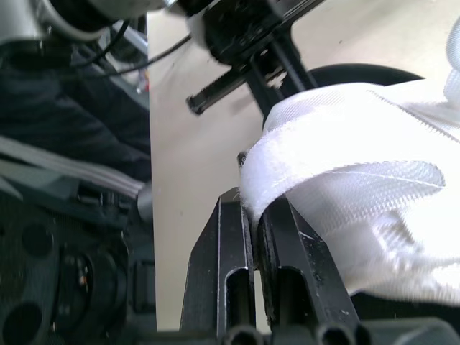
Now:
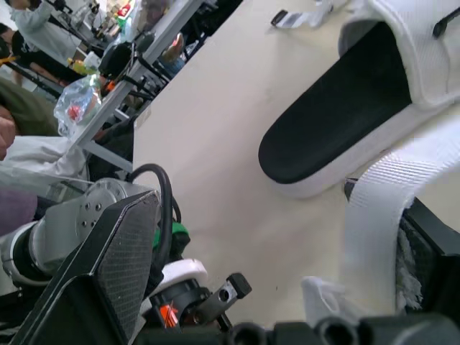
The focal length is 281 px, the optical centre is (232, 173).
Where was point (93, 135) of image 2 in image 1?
out of view
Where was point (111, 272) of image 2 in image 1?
on the gripper
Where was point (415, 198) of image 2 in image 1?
on the gripper
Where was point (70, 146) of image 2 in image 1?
out of view
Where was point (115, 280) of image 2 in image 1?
on the gripper
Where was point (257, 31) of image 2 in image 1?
out of view
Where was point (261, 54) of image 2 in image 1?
out of view
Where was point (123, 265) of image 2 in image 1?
on the gripper
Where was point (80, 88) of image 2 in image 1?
out of view
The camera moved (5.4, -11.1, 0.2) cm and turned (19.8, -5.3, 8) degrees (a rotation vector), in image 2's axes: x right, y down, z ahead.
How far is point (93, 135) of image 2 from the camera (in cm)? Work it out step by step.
Same point in image 1: out of view, so can't triangulate
Estimated depth ≈ 115.8 cm
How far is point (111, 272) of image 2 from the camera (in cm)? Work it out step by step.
Same point in image 1: it moves with the camera, so can't triangulate
Estimated depth ≈ 6.6 cm
